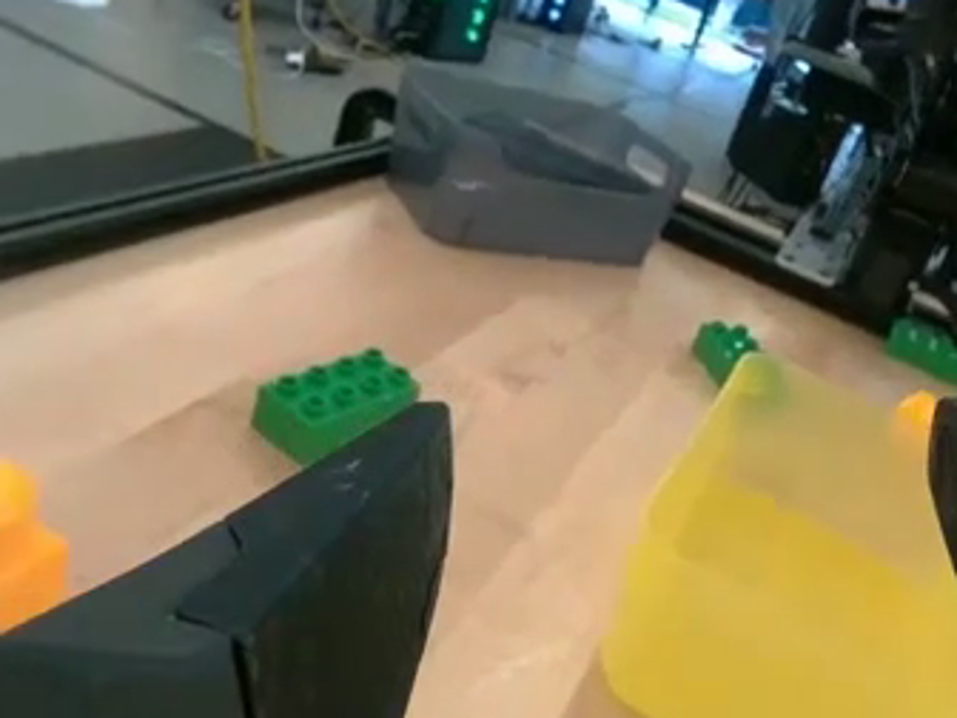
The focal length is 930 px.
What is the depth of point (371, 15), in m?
4.207
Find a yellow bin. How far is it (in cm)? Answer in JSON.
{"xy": [798, 653], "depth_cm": 26.3}
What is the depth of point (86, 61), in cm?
301.2
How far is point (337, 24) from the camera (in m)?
4.087
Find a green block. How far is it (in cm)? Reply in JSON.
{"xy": [323, 406], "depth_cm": 35.9}
